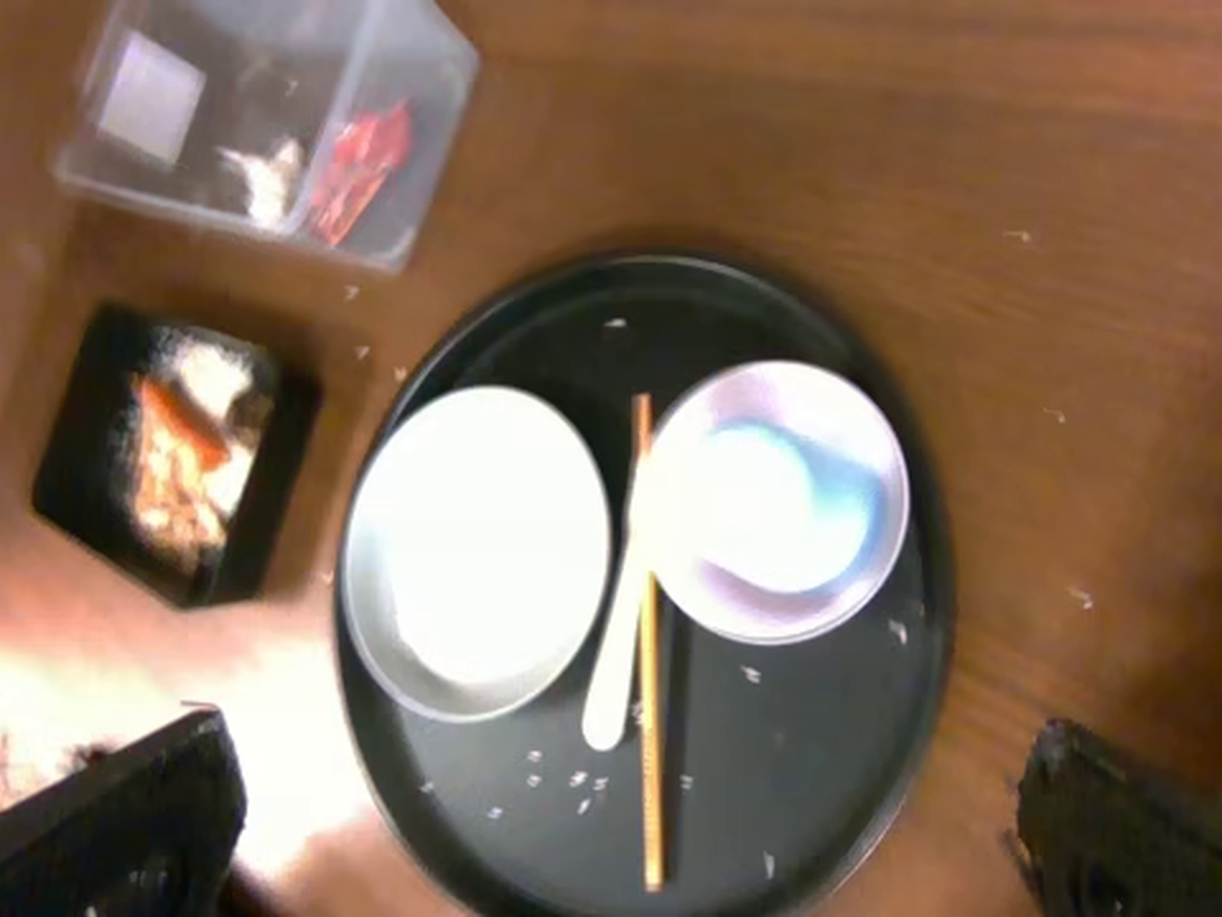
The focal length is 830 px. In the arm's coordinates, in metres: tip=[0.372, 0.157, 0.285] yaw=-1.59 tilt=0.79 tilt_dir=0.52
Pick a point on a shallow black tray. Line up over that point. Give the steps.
Shallow black tray: at (793, 742)
Spot straight below the gripper: (948, 678)
Error right in the image ≈ -0.070 m
Error up in the image ≈ -0.030 m
Image right, in the arm's axes = (cos(yaw), sin(yaw)) = (cos(-1.59), sin(-1.59)) = (-0.019, -1.000)
Image up, in the arm's axes = (-sin(yaw), cos(yaw)) = (1.000, -0.019)
Move = error right × image right + error up × image up = -0.070 × (-0.019, -1.000) + (-0.030) × (1.000, -0.019) = (-0.029, 0.071) m
New position = tip + move = (0.372, 0.157) + (-0.029, 0.071) = (0.343, 0.228) m
Distance to move = √((-0.029)² + 0.071²) = 0.077 m
Lined up to begin with (within 0.02 m)? 0.077 ≥ 0.02, so no
